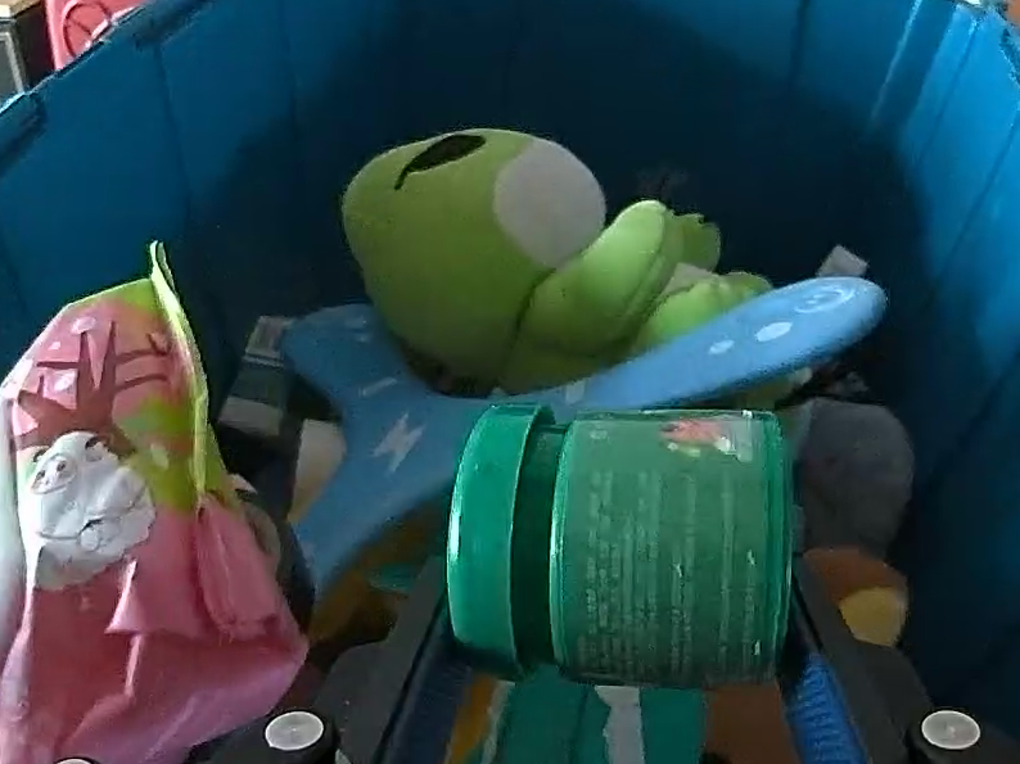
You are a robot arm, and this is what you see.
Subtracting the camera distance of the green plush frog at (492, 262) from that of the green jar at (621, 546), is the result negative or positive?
negative
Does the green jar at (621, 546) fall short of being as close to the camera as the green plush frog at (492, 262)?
no
